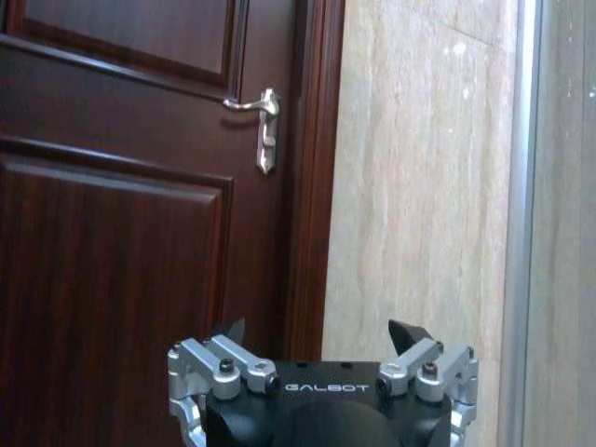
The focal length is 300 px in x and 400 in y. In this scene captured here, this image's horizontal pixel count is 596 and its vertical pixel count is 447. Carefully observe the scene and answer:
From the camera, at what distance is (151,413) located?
23.75 inches

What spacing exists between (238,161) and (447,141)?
1.617 ft

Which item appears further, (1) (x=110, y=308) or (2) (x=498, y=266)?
(2) (x=498, y=266)

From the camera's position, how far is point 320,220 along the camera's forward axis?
1.946 feet

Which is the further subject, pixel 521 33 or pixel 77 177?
pixel 521 33

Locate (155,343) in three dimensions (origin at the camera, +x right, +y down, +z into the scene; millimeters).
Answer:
(-305, 172, 606)

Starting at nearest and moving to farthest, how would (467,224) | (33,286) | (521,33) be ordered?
(33,286)
(467,224)
(521,33)

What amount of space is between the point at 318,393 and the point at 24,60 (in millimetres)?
724

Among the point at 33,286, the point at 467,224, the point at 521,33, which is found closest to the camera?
the point at 33,286

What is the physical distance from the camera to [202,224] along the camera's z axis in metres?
0.635

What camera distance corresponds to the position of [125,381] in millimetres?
588

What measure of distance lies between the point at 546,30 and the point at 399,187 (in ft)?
1.726

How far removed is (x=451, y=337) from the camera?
70.8cm

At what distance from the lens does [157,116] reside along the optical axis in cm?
61.0

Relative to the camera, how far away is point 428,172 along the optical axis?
697 millimetres

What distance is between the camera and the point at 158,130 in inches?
24.01

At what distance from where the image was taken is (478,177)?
0.742 metres

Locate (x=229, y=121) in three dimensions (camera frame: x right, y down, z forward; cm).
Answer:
(-16.7, -18.0, 65.5)

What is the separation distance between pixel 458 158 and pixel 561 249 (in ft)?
1.270

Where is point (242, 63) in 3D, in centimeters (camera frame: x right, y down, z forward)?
(-14.1, -28.1, 66.6)

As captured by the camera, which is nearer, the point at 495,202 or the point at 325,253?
the point at 325,253

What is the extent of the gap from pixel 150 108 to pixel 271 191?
280 mm

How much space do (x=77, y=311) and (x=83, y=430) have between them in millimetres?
172
